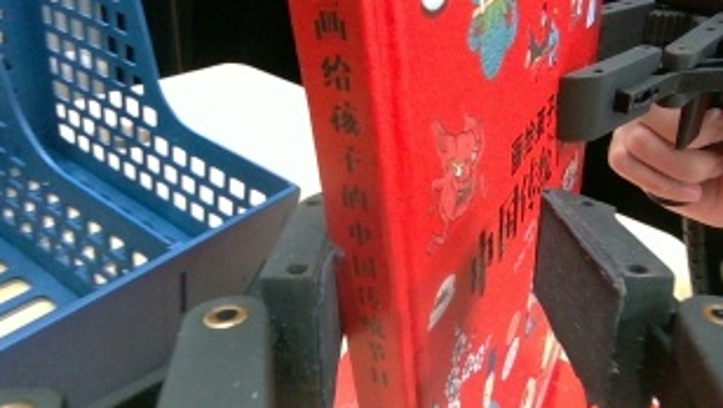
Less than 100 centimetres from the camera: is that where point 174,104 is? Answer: yes
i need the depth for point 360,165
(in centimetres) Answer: Looks like 7.2 centimetres.
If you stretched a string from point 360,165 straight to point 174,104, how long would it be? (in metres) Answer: Straight line: 0.536 metres.
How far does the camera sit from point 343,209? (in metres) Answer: Close to 0.077 metres.
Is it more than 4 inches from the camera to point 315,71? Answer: no
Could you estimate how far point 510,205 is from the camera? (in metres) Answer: Somewhere near 0.138 metres.
